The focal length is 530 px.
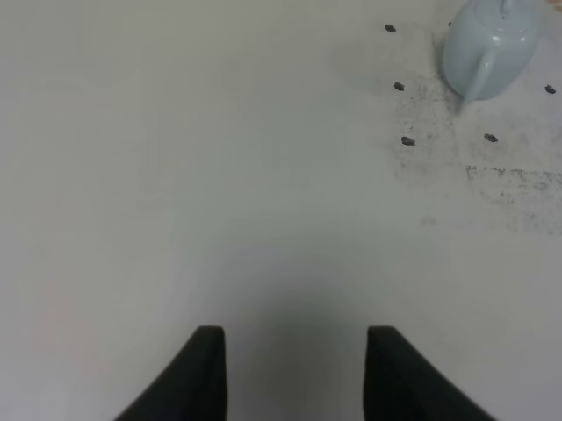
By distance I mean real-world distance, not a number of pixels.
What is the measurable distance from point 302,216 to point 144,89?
0.587 feet

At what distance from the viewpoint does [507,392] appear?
0.335m

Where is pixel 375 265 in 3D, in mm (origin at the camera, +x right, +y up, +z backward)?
(64, -36, -377)

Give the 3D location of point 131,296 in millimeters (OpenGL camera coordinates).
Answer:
(-101, -54, -349)

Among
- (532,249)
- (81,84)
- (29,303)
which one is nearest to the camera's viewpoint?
(29,303)

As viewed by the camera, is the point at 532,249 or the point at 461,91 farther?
the point at 461,91

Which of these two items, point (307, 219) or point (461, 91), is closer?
point (307, 219)

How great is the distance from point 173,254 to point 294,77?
0.658 feet

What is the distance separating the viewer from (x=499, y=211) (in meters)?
0.409

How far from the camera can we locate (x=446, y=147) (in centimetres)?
44.0

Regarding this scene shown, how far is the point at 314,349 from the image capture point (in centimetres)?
34.0

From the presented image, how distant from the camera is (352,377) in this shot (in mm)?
332

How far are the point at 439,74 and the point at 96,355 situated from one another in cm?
36.7

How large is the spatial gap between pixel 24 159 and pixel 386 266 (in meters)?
0.281

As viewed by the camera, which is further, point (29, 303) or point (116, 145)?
point (116, 145)

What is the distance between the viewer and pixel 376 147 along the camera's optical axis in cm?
43.5

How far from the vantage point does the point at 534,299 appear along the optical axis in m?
0.371

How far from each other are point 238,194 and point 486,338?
20.0cm

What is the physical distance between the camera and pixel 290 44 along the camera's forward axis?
0.494m

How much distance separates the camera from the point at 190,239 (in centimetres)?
37.7

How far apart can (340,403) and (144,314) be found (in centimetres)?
13.5

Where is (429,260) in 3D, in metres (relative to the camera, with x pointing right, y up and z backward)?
(0.103, -0.032, -0.382)

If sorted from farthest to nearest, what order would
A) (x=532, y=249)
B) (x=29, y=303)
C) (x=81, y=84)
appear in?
1. (x=81, y=84)
2. (x=532, y=249)
3. (x=29, y=303)
